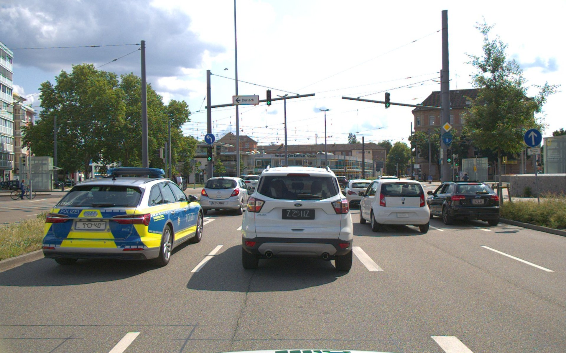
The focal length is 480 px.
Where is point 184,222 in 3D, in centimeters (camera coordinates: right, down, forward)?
(-201, 90, 925)

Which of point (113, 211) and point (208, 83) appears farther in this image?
point (208, 83)

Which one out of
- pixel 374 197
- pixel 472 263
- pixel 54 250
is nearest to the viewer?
pixel 54 250

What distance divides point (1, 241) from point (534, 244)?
11814 mm

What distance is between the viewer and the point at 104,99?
75.1 meters

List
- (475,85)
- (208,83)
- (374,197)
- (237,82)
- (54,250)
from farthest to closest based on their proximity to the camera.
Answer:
(237,82) > (208,83) > (475,85) > (374,197) > (54,250)

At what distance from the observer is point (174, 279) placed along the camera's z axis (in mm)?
7087

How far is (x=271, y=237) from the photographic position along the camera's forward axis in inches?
275

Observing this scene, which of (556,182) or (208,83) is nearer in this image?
(208,83)

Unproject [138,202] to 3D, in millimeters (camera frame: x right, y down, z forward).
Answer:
(-2261, 416, 7206)

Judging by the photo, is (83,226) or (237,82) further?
(237,82)

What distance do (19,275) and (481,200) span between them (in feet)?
42.6

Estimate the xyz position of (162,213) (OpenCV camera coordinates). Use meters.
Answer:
(-2.07, 0.64, 7.89)

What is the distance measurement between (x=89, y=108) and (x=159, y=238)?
7580 centimetres

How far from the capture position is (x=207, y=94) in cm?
2705

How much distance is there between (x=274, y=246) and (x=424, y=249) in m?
4.57

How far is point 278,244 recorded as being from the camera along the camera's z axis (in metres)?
6.95

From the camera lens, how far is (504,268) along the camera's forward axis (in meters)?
8.23

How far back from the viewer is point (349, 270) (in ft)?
24.9

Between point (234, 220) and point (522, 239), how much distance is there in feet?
30.0

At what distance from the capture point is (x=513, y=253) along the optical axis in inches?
384

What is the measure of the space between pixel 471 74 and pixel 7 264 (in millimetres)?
17957

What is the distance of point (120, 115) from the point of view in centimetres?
7725
